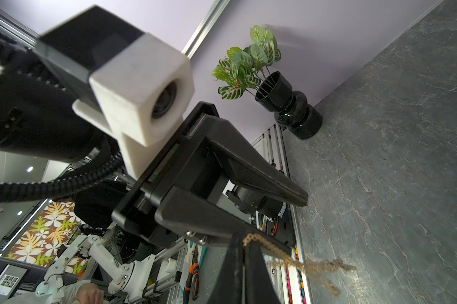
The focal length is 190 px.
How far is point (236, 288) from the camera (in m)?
0.062
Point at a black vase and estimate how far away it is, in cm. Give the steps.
Location: (291, 108)
Endpoints: (263, 81), (315, 133)
Apparent size = sqrt((315 - 263)**2 + (133 - 81)**2) = 74 px
Real size ~ 19.6 cm
Depth = focal length * real size / apparent size = 190 * 19.6 / 74 = 50.3 cm
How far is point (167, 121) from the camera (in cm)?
9.1
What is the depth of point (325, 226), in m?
0.381
